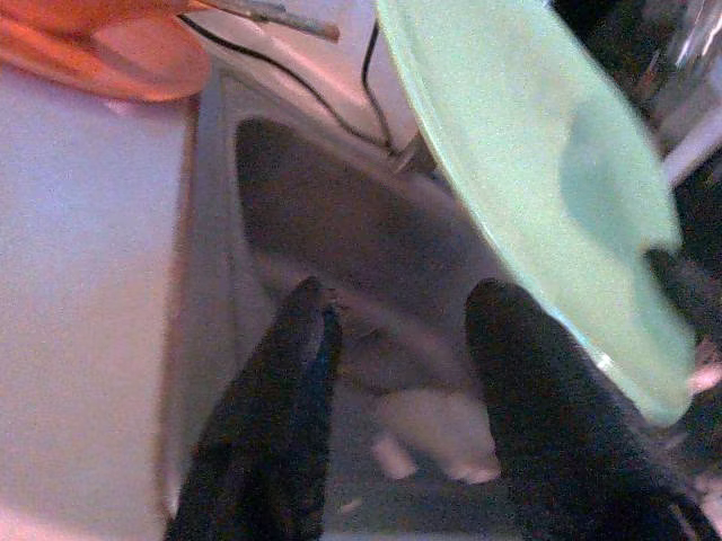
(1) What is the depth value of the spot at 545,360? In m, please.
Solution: Close to 0.070 m.
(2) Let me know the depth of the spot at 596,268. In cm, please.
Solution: About 19.3 cm.
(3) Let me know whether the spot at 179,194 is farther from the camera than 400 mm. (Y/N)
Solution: N.
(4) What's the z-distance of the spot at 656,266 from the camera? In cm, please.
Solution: Close to 21.4 cm.
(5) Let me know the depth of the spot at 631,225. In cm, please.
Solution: It's roughly 22.5 cm from the lens.
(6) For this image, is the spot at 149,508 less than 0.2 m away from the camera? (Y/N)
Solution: Y.
